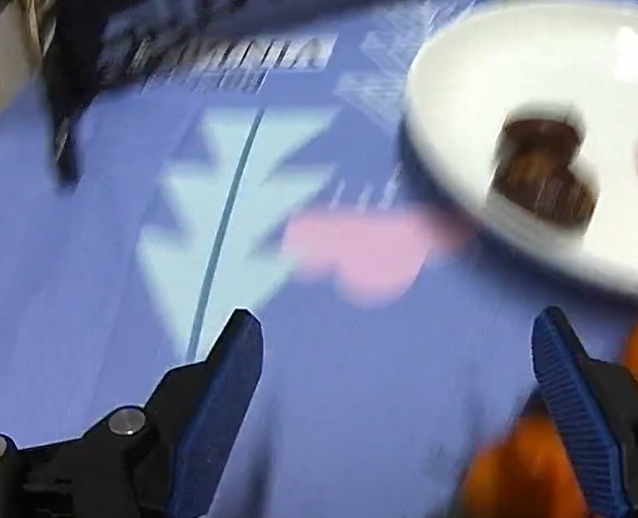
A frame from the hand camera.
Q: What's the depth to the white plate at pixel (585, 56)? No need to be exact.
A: 29 cm
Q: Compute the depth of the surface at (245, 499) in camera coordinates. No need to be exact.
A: 17 cm
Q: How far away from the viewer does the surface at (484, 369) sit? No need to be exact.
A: 19 cm
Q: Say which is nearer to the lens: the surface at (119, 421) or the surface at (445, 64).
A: the surface at (119, 421)
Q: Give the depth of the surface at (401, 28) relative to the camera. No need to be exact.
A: 36 cm
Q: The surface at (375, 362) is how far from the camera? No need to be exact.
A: 20 cm
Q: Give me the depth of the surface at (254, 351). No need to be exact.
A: 12 cm
